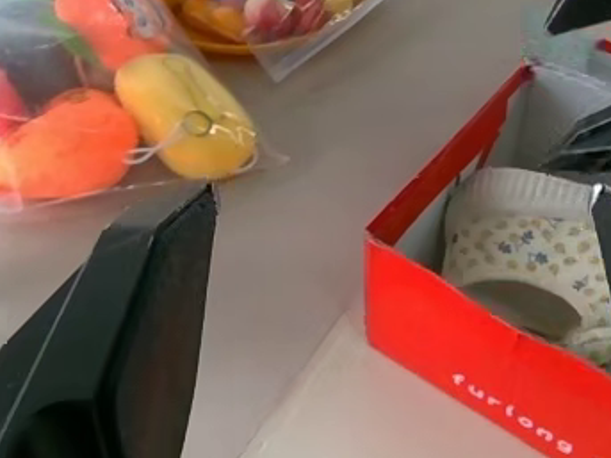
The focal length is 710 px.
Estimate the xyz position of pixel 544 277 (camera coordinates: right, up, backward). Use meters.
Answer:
(0.091, -0.018, -0.265)

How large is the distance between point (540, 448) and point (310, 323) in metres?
0.110

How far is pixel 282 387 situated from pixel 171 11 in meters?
0.276

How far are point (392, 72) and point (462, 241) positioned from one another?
0.192 metres

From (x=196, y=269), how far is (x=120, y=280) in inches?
0.80

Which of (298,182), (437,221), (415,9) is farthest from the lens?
(415,9)

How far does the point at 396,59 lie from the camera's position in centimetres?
46.0

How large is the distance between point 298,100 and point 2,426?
380 millimetres

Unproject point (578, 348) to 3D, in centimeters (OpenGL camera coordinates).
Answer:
(9.9, -4.3, -25.3)

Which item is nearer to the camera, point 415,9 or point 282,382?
point 282,382

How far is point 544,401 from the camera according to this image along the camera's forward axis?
0.822 ft

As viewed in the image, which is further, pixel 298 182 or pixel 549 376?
pixel 298 182

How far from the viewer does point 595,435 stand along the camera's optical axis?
0.244 metres

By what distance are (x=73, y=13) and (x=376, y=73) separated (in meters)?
0.185

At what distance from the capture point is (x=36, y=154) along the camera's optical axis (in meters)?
0.342

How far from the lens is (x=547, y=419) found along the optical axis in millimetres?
257

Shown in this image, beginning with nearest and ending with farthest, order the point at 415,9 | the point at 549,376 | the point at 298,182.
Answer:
the point at 549,376
the point at 298,182
the point at 415,9

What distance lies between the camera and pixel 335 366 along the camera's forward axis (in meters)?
0.310

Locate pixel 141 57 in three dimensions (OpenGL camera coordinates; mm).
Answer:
(-89, 94, -383)

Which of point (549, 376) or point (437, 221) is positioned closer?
point (549, 376)

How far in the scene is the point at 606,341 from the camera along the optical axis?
9.83 inches

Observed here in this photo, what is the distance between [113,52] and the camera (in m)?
0.381

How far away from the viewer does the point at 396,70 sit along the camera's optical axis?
17.78 inches
